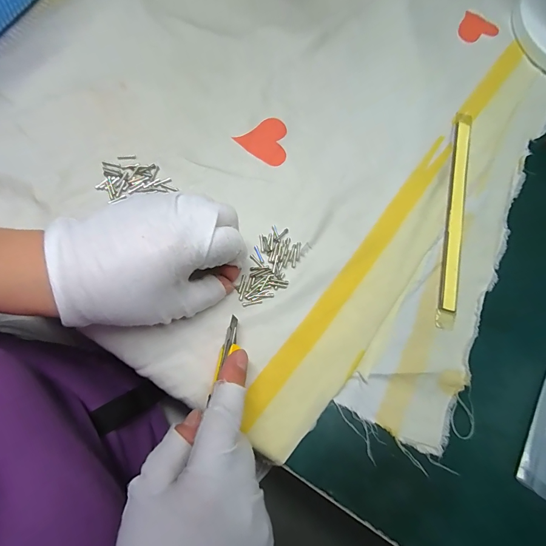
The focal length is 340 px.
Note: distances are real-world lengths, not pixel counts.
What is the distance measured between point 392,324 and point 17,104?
1.162 ft

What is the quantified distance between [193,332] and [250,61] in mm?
258

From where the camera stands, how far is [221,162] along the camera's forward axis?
289 millimetres

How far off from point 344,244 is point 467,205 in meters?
0.119

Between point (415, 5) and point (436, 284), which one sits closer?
point (436, 284)

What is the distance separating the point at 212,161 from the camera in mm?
289

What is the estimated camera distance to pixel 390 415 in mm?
244

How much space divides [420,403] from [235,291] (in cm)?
15.7

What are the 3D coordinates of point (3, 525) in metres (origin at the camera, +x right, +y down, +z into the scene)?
(-0.126, 0.119, 0.161)

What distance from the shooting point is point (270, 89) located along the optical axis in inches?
12.61

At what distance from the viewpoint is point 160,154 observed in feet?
0.936

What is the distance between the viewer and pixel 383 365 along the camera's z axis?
252 mm

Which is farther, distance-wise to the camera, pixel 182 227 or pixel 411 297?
pixel 411 297

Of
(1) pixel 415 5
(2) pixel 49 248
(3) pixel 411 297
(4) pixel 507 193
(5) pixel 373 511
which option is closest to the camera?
(2) pixel 49 248

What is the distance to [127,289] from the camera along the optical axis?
19.5 cm

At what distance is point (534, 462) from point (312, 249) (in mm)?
218

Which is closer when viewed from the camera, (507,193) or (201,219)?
(201,219)

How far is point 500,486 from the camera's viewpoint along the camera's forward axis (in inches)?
9.47

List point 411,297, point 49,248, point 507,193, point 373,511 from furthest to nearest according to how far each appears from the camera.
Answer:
1. point 507,193
2. point 411,297
3. point 373,511
4. point 49,248

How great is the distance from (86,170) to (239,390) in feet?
0.688

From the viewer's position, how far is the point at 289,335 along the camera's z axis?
25.3cm

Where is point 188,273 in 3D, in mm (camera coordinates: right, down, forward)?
(-53, 1, 214)

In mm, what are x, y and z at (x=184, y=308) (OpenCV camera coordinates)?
(-58, 23, 224)
